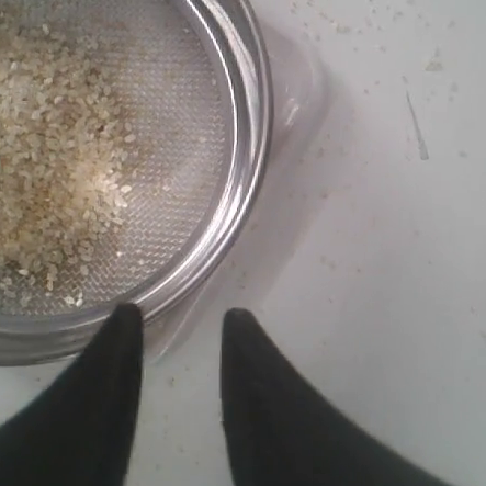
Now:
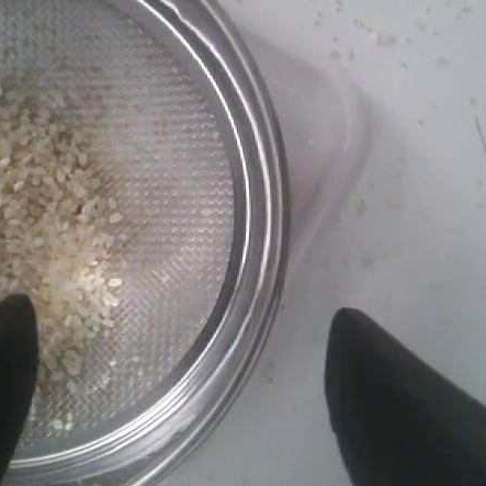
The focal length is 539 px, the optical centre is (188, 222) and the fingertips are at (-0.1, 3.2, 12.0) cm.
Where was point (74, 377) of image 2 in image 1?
[86, 263]
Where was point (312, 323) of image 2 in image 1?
[277, 244]
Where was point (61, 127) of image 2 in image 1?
[93, 65]
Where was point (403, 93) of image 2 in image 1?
[354, 69]
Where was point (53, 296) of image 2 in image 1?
[77, 191]
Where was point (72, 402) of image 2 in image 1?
[83, 283]
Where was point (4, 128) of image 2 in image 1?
[49, 58]
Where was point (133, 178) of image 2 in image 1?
[146, 109]
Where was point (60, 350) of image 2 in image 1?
[77, 239]
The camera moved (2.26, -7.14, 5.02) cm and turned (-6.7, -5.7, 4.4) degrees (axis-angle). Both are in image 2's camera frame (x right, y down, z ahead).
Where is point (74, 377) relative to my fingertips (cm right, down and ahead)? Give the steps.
Match in image 1: (86, 263)
Lens distortion: small
Corrected for the turn = (86, 263) rotated by (6.7, 5.7, -4.4) degrees = (142, 205)
Shift in y = 205 − 377 = -172 px
Pixels from centre = 205 − 222 = -17 px
Depth = (focal length × move down − pixels from centre × move ahead) ÷ shift = (539 × (-7.14) − (-17) × 5.02) ÷ (-172) = (-3848.46 − (-85.34)) ÷ (-172) = -3763.12 ÷ (-172) = 21.9 cm
Right of the camera = (x − centre x) × depth ÷ focal length = (74 − 188) × 21.9 ÷ 539 = -4.6 cm
Down from the camera = (y − centre y) × depth ÷ focal length = (377 − 222) × 21.9 ÷ 539 = 6.3 cm
Offset = (right, down, depth) − fingertips = (-4.6, 6.3, 21.9) − (-0.1, 3.2, 12.0) = (-4.5, 3.1, 9.9) cm
Would the fingertips close on that exact spot? no
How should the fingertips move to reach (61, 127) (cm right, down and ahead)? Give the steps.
Match in image 1: (93, 65)
Lens distortion: small
Corrected for the turn = (93, 65) rotated by (6.7, 5.7, -4.4) degrees = (130, 3)
Shift in y = 3 − 127 = -124 px
Pixels from centre = 3 − 222 = -219 px
Depth = (focal length × move down − pixels from centre × move ahead) ÷ shift = (539 × (-7.14) − (-219) × 5.02) ÷ (-124) = (-3848.46 − (-1099.38)) ÷ (-124) = -2749.08 ÷ (-124) = 22.2 cm
Right of the camera = (x − centre x) × depth ÷ focal length = (61 − 188) × 22.2 ÷ 539 = -5.2 cm
Down from the camera = (y − centre y) × depth ÷ focal length = (127 − 222) × 22.2 ÷ 539 = -3.9 cm
Offset = (right, down, depth) − fingertips = (-5.2, -3.9, 22.2) − (-0.1, 3.2, 12.0) = (-5.1, -7.1, 10.2) cm
Would the fingertips close on that exact spot? no
